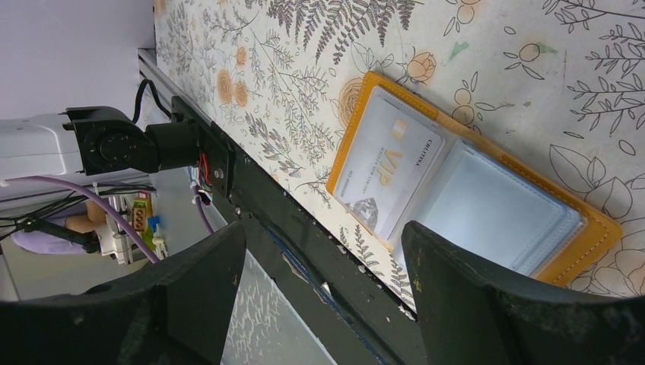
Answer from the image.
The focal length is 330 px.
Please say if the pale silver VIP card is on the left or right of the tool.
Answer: Right.
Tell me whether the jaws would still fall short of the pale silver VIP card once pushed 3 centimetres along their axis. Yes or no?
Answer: Yes.
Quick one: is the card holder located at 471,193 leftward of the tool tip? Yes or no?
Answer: No.
